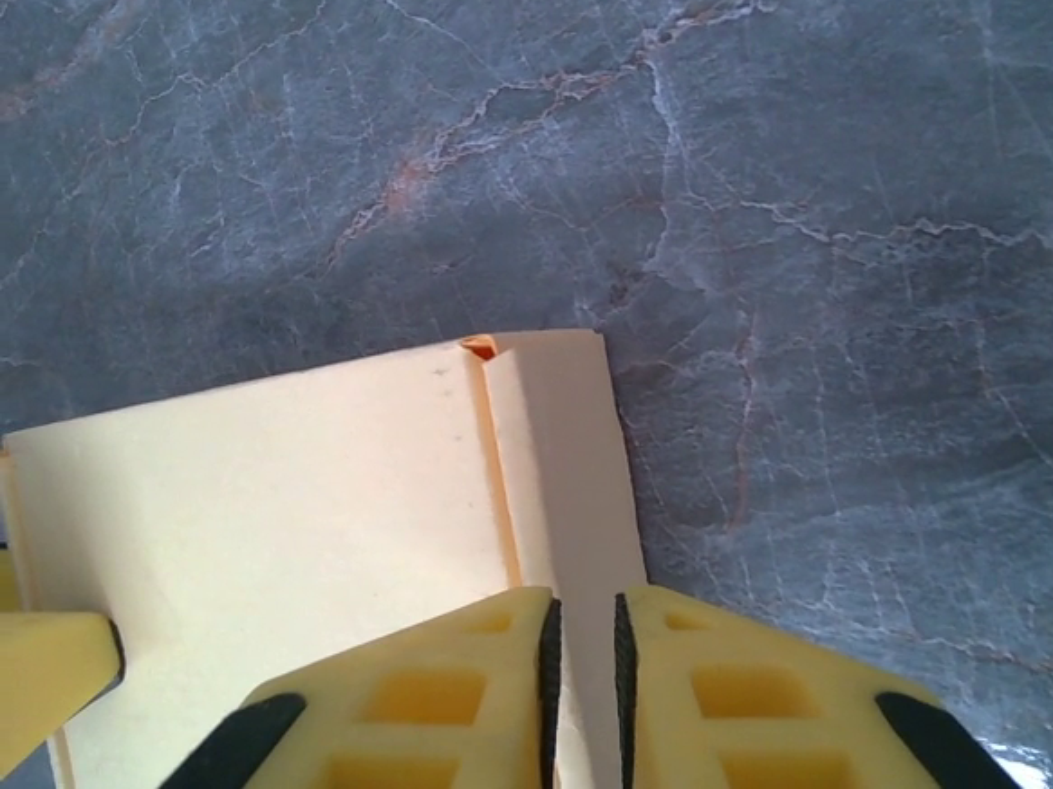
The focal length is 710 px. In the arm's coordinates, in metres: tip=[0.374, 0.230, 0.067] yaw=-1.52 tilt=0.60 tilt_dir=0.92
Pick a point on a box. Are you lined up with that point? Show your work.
Box: pixel (271, 501)
Where the gripper would land if it went straight down: (704, 513)
Error right in the picture ≈ -0.072 m
Error up in the picture ≈ 0.004 m
Picture right, in the arm's axes = (cos(yaw), sin(yaw)) = (cos(-1.52), sin(-1.52)) = (0.051, -0.999)
Picture up, in the arm's axes = (-sin(yaw), cos(yaw)) = (0.999, 0.051)
Move = error right × picture right + error up × picture up = -0.072 × (0.051, -0.999) + 0.004 × (0.999, 0.051) = (0.000, 0.072) m
New position = tip + move = (0.374, 0.230) + (0.000, 0.072) = (0.374, 0.302) m
Length of the move = √(0.000² + 0.072²) = 0.072 m
Lined up (within 0.02 m)? 0.072 ≥ 0.02, so no
